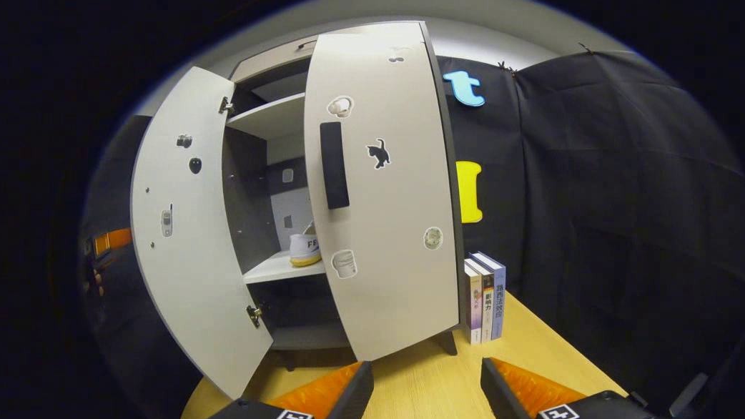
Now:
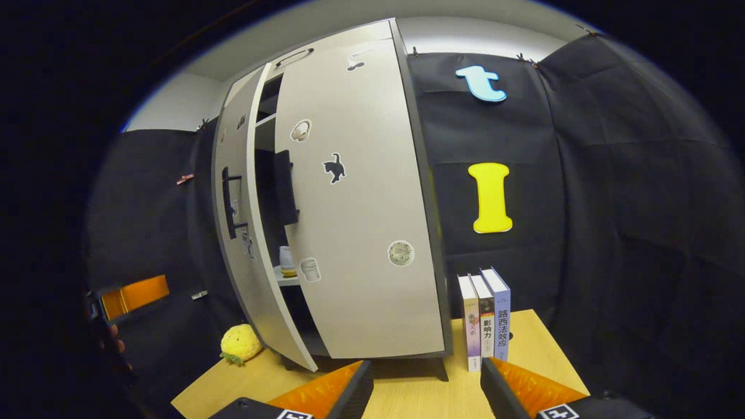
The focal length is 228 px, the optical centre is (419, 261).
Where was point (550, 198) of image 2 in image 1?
[514, 193]
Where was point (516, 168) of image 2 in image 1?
[487, 167]
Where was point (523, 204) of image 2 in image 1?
[491, 199]
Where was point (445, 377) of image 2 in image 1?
[454, 351]
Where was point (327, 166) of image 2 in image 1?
[371, 150]
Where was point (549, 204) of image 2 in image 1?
[513, 198]
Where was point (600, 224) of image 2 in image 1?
[559, 216]
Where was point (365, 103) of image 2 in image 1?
[406, 100]
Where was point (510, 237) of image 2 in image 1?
[479, 227]
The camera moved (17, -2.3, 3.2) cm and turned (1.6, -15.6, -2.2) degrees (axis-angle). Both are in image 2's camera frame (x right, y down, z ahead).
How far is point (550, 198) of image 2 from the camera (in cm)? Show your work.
In image 1: (514, 193)
Lens distortion: too large to triangulate
Estimated depth ≈ 78.3 cm
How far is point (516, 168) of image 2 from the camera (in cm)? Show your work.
In image 1: (487, 167)
Lens distortion: too large to triangulate
Estimated depth ≈ 74.3 cm
